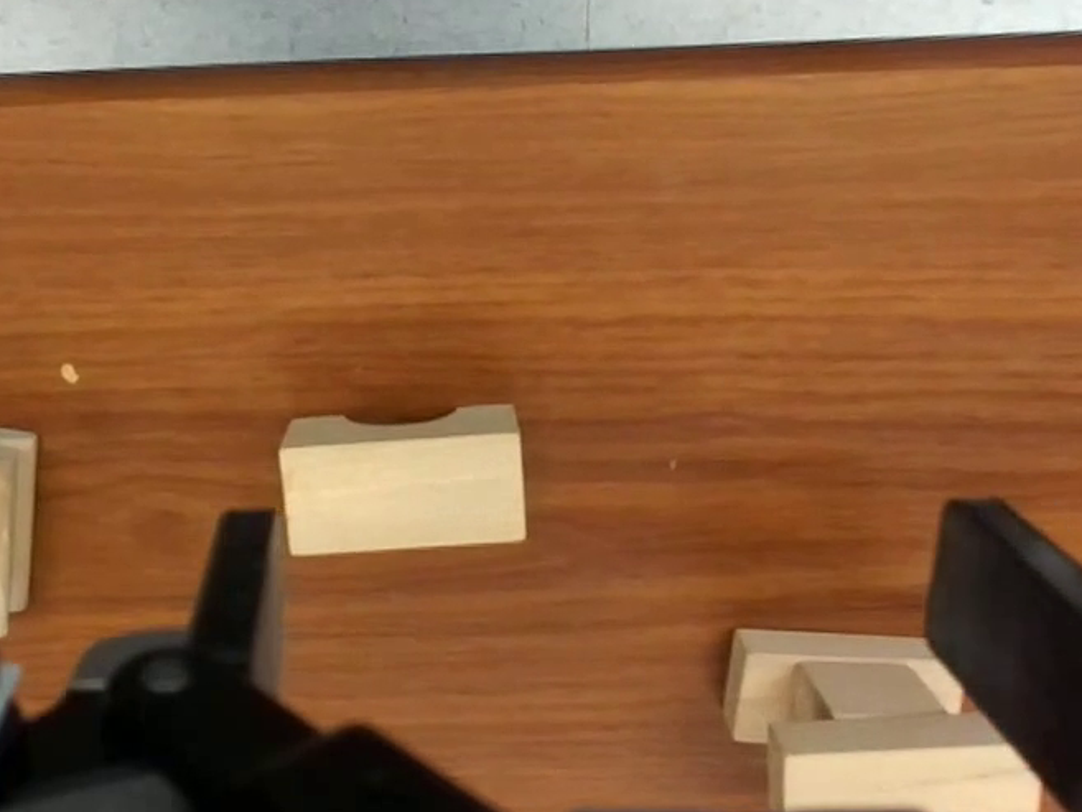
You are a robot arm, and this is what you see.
A gripper closing on the rectangular block located at (389, 485) needs an opening of about 3.2 cm.
The estimate for the length of the rectangular block located at (389, 485) is 6.0 cm.
The rectangular block located at (389, 485) sits 30.2 cm from the camera.
